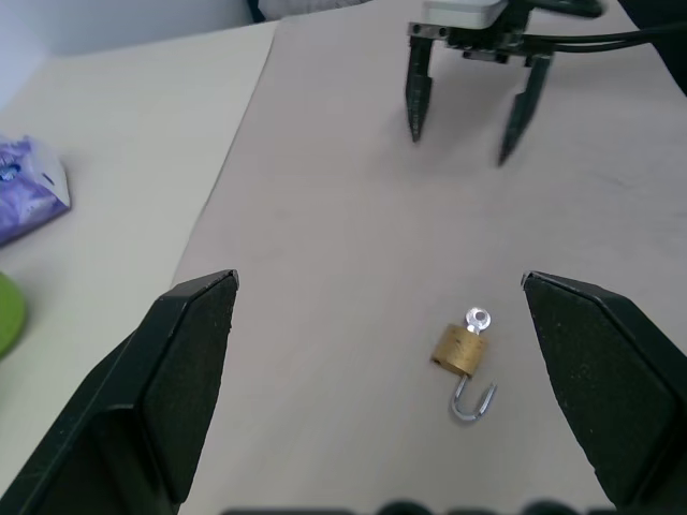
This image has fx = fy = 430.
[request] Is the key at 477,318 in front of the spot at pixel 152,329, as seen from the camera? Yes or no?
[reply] no
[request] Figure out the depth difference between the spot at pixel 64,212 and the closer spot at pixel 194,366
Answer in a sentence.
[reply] The spot at pixel 64,212 sits 32.4 centimetres further back.
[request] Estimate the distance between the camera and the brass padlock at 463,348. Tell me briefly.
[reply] Approximately 22.3 centimetres.
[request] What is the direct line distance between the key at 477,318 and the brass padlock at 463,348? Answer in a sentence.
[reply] They're about 2.2 centimetres apart.
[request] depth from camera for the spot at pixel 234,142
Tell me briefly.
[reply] About 40.6 centimetres.
